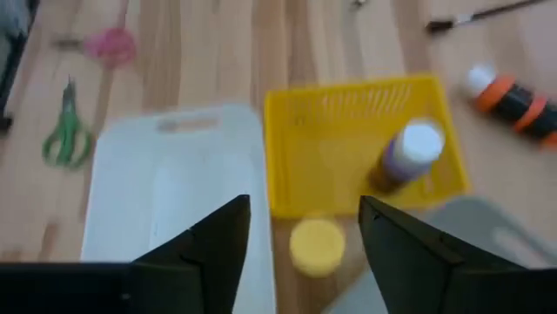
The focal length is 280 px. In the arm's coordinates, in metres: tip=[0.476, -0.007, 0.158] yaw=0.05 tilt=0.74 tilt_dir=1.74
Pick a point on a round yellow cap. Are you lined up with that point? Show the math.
Round yellow cap: at (318, 244)
Going straight down, the gripper lands at: (308, 229)
Error right in the picture ≈ 0.006 m
Error up in the picture ≈ -0.008 m
Picture right, in the arm's axes = (cos(yaw), sin(yaw)) = (cos(0.05), sin(0.05)) = (0.999, 0.050)
Picture up, in the arm's axes = (-sin(yaw), cos(yaw)) = (-0.050, 0.999)
Move = error right × picture right + error up × picture up = 0.006 × (0.999, 0.050) + (-0.008) × (-0.050, 0.999) = (0.006, -0.008) m
Goal = tip + move = (0.476, -0.007) + (0.006, -0.008) = (0.482, -0.015) m
Distance to move = √(0.006² + (-0.008)²) = 0.010 m
Lined up (within 0.02 m)? 0.010 < 0.02, so yes
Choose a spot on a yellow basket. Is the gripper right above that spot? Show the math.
Yellow basket: at (333, 125)
Going straight down, the gripper lands at: (308, 229)
Error right in the picture ≈ 0.029 m
Error up in the picture ≈ 0.118 m
Picture right, in the arm's axes = (cos(yaw), sin(yaw)) = (cos(0.05), sin(0.05)) = (0.999, 0.050)
Picture up, in the arm's axes = (-sin(yaw), cos(yaw)) = (-0.050, 0.999)
Move = error right × picture right + error up × picture up = 0.029 × (0.999, 0.050) + 0.118 × (-0.050, 0.999) = (0.023, 0.119) m
Goal = tip + move = (0.476, -0.007) + (0.023, 0.119) = (0.499, 0.112) m
Distance to move = √(0.023² + 0.119²) = 0.121 m
Lined up (within 0.02 m)? 0.121 ≥ 0.02, so no
